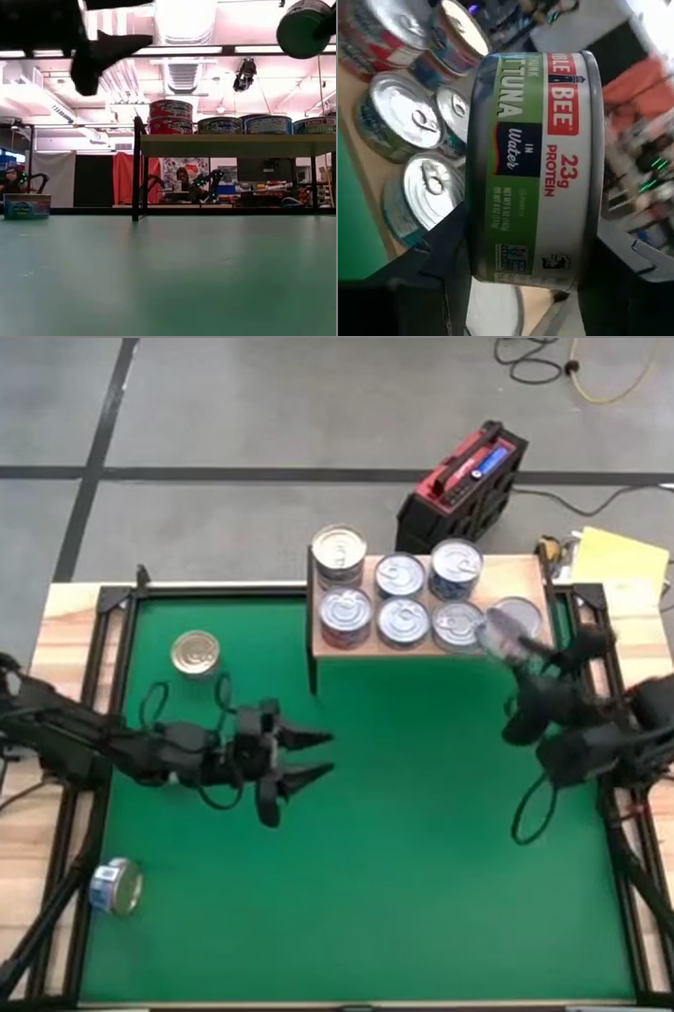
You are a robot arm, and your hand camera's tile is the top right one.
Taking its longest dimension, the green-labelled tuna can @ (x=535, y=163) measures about 7.0 cm.
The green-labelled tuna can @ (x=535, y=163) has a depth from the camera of 7.5 cm.
